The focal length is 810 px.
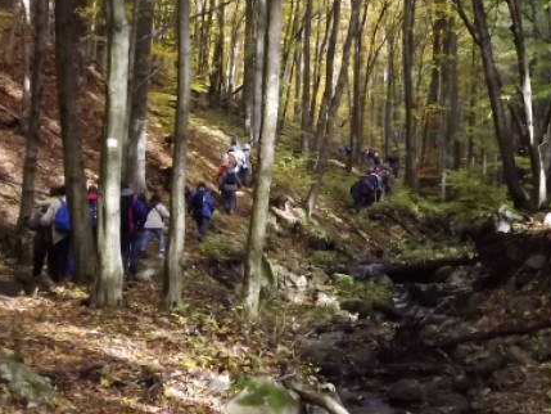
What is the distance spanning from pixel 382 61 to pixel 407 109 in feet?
78.2

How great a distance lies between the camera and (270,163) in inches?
475

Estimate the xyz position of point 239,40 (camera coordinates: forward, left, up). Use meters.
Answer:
(50.75, 2.24, 10.29)

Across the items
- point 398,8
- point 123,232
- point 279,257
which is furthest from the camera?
point 398,8

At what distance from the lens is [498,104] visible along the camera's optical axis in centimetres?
1884

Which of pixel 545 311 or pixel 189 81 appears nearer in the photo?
pixel 189 81

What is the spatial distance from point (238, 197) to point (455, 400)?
11872 millimetres

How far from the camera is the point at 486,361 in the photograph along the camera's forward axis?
1322cm

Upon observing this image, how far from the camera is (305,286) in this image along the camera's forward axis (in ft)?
60.4

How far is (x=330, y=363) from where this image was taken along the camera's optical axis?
539 inches

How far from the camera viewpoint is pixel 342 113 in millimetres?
62938

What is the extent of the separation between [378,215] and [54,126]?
11.9 metres

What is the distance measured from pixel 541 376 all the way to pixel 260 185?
5186 millimetres

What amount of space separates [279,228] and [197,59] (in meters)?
14.1

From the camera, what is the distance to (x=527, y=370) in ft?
41.7

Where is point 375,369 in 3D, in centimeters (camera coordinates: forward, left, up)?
(1341, -166, -269)

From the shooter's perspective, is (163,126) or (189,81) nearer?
(189,81)

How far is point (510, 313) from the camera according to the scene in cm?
1542

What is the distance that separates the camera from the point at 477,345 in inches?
568

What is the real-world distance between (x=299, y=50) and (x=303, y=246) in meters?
22.1

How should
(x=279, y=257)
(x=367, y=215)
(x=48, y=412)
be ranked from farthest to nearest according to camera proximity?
(x=367, y=215), (x=279, y=257), (x=48, y=412)

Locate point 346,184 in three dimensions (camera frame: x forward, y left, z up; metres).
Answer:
(30.57, -2.64, 0.83)

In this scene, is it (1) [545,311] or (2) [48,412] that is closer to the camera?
(2) [48,412]
